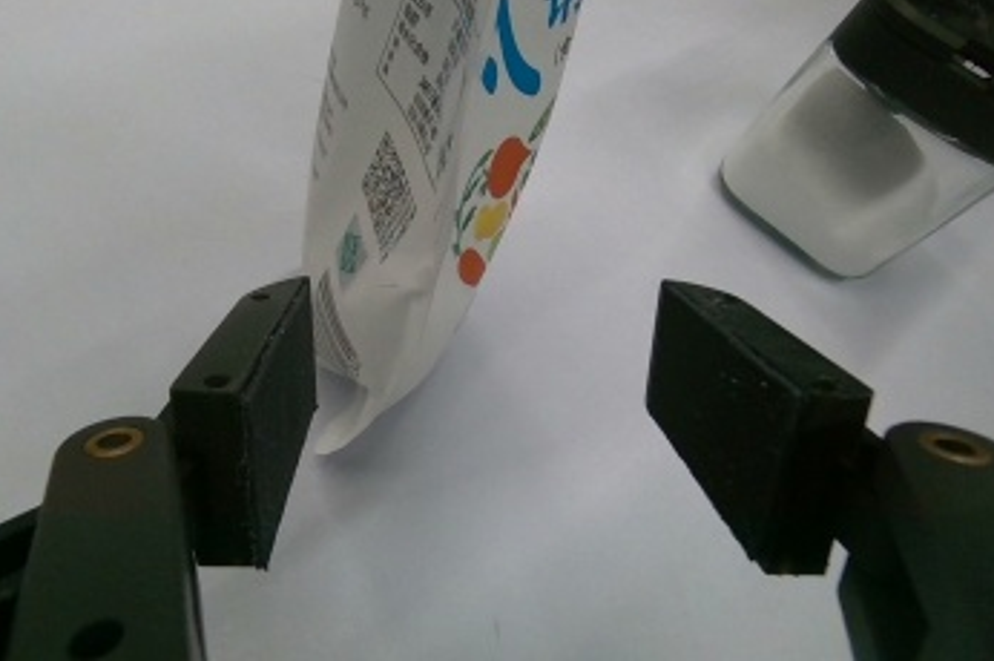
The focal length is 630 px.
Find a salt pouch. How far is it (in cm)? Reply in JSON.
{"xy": [449, 53], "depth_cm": 9.7}
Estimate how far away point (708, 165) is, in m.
0.264
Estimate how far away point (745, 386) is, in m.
0.080
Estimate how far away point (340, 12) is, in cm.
11.1
